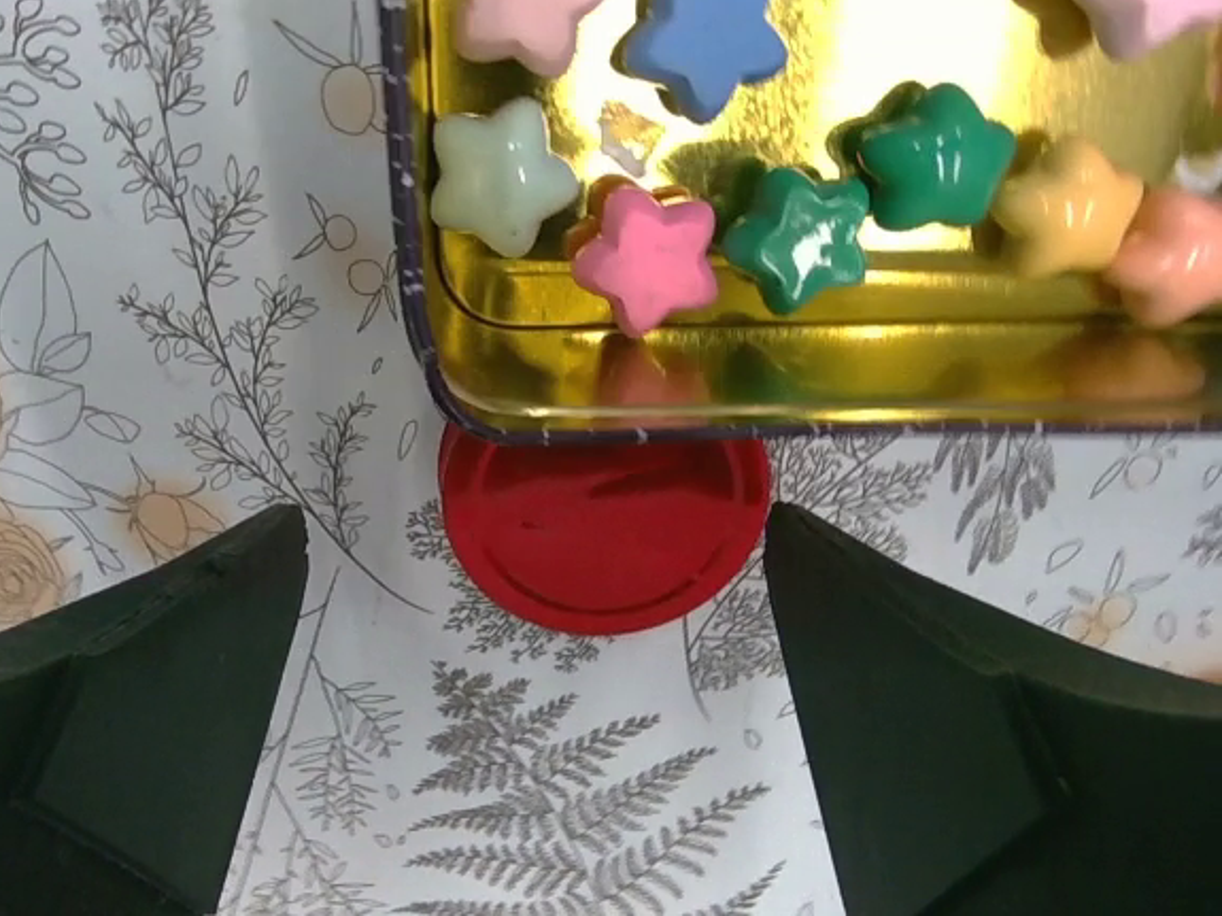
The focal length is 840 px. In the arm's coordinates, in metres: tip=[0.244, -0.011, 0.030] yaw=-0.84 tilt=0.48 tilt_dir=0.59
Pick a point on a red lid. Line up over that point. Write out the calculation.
Red lid: at (587, 538)
Going straight down, the gripper lands at: (531, 488)
Gap right in the image ≈ 0.011 m
Gap up in the image ≈ -0.013 m
Image right, in the arm's axes = (cos(yaw), sin(yaw)) = (cos(-0.84), sin(-0.84)) = (0.667, -0.745)
Image up, in the arm's axes = (-sin(yaw), cos(yaw)) = (0.745, 0.667)
Move = gap right × image right + gap up × image up = 0.011 × (0.667, -0.745) + (-0.013) × (0.745, 0.667) = (-0.002, -0.017) m
New position = tip + move = (0.244, -0.011) + (-0.002, -0.017) = (0.242, -0.028) m
Distance to move = √((-0.002)² + (-0.017)²) = 0.017 m
Already lined up (within 0.02 m)? 0.017 < 0.02, so yes
